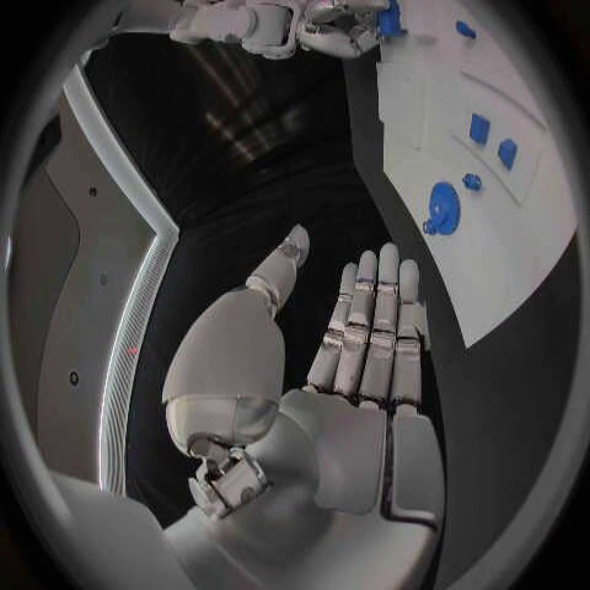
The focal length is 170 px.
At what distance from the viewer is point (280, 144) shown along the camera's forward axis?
3.063 feet

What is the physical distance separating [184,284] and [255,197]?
78.1 centimetres

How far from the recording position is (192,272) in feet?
3.84

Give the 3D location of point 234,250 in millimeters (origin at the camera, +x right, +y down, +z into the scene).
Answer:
(-415, -237, 1033)

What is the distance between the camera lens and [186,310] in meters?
1.04

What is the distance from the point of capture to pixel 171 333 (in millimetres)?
1035

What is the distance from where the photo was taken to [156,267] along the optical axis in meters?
1.39

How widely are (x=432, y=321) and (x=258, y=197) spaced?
1201 mm

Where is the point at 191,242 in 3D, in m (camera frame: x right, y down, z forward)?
(-1.000, -0.396, 1.359)

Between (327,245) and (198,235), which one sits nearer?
(327,245)

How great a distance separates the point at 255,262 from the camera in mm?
913

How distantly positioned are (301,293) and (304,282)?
42 mm

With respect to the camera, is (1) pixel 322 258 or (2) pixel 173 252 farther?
(2) pixel 173 252

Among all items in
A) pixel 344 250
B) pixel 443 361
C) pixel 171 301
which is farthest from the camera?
pixel 171 301

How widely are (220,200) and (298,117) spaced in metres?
0.88

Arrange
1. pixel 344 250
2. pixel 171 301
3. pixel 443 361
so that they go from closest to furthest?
1. pixel 443 361
2. pixel 344 250
3. pixel 171 301

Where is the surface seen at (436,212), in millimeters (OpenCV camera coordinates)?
(157, -75, 141)

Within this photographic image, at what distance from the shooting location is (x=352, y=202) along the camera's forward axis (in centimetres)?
80.7

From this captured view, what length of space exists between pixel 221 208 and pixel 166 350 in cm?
104.9

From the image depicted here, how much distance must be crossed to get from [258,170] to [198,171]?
1.708ft

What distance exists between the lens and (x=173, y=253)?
1476mm

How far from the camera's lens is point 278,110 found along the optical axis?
749 millimetres

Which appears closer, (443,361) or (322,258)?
(443,361)
